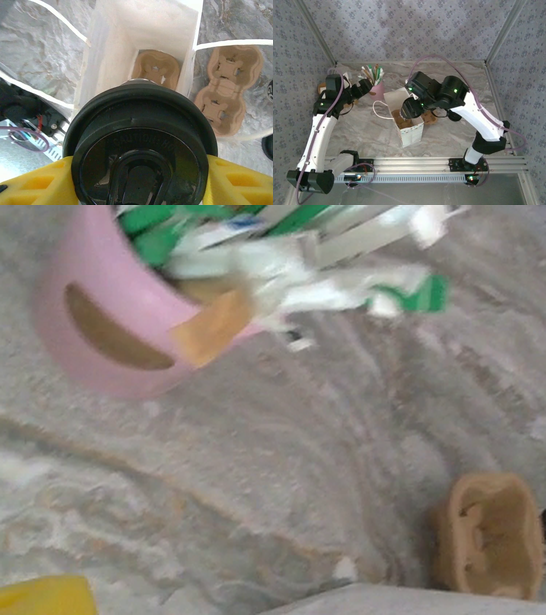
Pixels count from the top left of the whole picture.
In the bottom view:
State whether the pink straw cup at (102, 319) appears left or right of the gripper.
Left, I think.

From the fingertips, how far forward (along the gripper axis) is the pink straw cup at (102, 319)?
About 17.4 centimetres along the axis.

